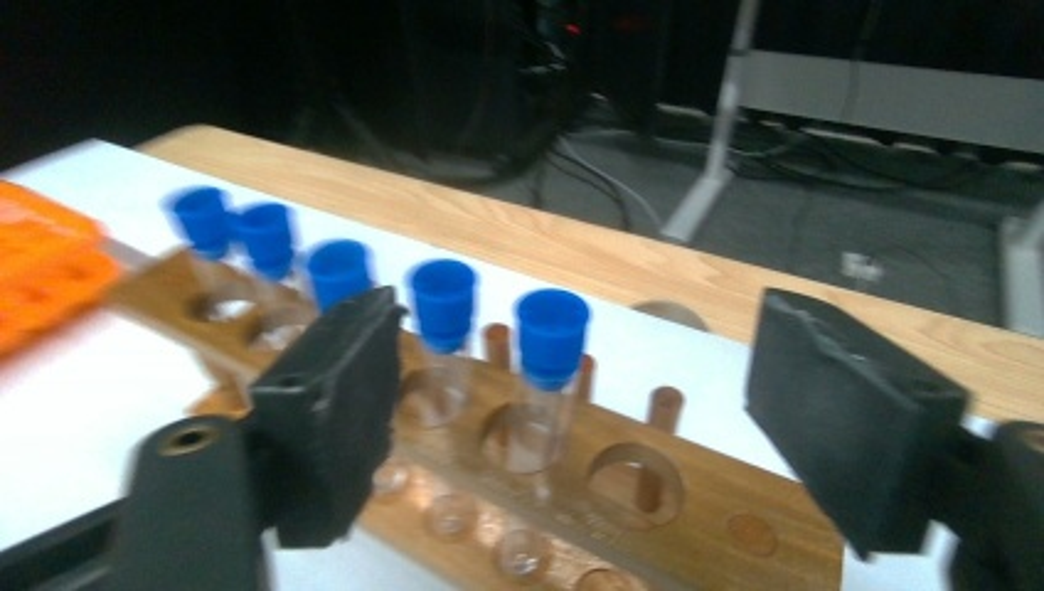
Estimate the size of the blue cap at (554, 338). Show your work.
Physical size ≈ 2.3 cm
Edge pixels: (554, 289), (554, 390)
Apparent size = 390 − 289 = 101 px
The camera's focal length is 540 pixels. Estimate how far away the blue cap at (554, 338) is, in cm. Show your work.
Depth = focal length × physical size / apparent size = 540 × 2.3 / 101 = 12.3 cm
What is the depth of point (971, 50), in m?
1.420
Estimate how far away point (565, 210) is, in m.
1.564
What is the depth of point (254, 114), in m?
1.403
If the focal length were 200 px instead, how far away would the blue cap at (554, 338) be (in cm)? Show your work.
Depth = focal length × physical size / apparent size = 200 × 2.3 / 101 = 4.6 cm
